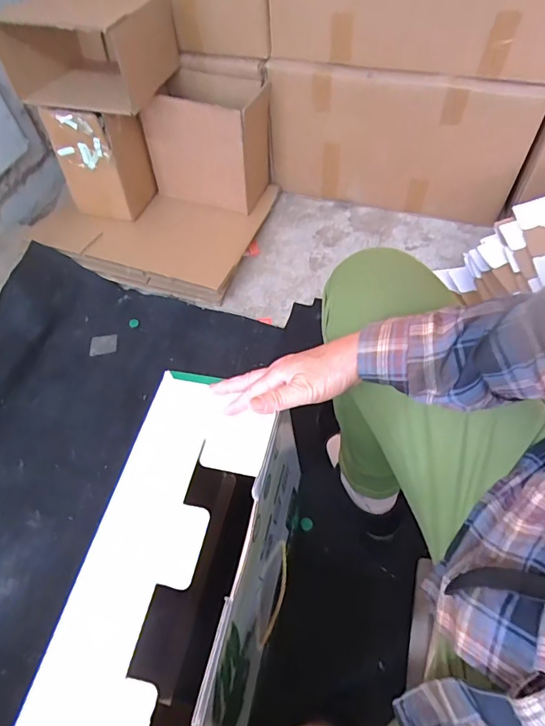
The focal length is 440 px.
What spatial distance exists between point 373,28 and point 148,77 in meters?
0.507

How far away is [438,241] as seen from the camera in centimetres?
108.2

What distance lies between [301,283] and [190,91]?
53.7cm

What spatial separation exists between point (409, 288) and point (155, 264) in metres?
0.846

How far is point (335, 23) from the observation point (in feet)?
3.117

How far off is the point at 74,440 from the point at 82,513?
0.483 ft

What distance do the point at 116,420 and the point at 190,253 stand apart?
500 mm

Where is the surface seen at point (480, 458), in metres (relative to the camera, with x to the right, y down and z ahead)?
(0.225, 0.103, 0.477)

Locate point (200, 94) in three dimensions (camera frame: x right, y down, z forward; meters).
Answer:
(-0.174, -0.650, 1.068)

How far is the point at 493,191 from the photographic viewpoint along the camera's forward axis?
1.131 meters

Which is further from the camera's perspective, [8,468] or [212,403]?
[8,468]

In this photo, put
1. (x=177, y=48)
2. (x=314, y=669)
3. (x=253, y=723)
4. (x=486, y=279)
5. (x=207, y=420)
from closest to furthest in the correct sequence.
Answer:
(x=207, y=420), (x=253, y=723), (x=314, y=669), (x=486, y=279), (x=177, y=48)

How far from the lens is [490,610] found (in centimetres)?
31.9

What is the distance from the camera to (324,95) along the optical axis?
96.3 centimetres

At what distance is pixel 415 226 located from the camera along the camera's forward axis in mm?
1084

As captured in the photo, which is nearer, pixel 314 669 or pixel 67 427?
pixel 314 669

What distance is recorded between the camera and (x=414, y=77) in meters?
0.899

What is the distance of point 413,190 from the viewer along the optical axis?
3.825 feet

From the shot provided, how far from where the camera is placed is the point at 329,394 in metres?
0.406

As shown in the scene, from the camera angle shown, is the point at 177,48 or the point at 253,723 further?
the point at 177,48

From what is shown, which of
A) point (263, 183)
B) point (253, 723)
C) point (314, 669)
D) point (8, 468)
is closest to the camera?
point (253, 723)

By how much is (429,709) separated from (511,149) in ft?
3.563

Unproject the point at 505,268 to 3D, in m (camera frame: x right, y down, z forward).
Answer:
(0.446, -0.181, 0.847)
